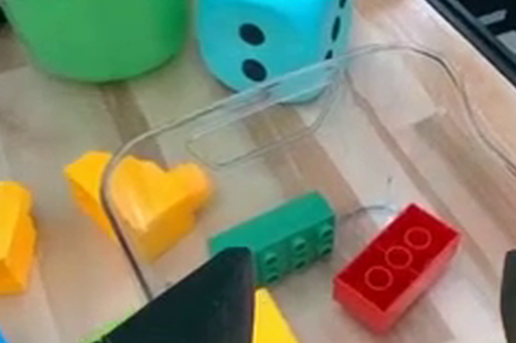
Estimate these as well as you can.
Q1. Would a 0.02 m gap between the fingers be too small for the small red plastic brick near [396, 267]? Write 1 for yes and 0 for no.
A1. 1

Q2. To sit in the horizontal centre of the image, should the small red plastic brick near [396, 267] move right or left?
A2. left

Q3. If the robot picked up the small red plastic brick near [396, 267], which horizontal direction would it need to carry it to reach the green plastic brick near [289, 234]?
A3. left

